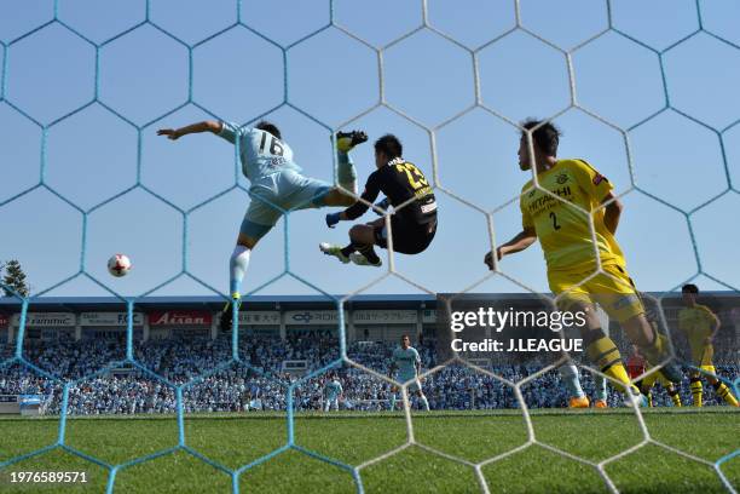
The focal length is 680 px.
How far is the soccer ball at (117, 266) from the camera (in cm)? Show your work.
Endpoints: (107, 265), (131, 265)
Real span ≈ 20.3 cm
Span in the image = 131 - 107 = 24 px
Depth = focal length × real span / span in the image = 680 × 20.3 / 24 = 575.2 cm
